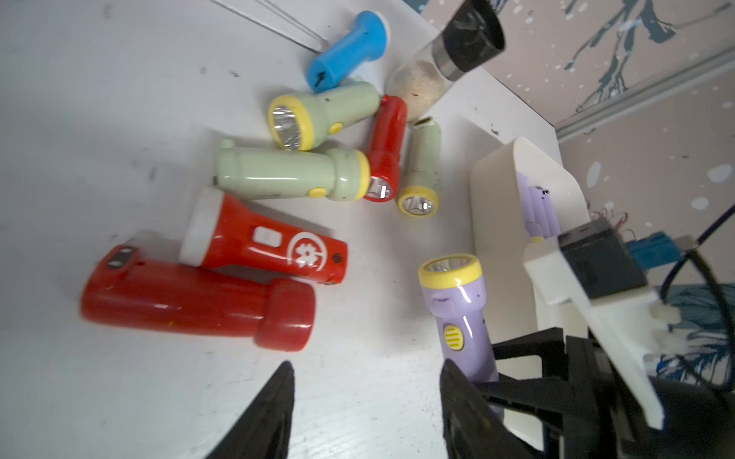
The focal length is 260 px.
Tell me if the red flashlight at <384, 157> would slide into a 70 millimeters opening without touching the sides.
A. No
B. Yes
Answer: B
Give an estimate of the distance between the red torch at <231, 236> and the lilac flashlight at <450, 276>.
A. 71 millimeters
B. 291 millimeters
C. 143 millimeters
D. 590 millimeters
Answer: C
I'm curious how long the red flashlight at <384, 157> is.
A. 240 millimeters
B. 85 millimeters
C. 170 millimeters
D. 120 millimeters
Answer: D
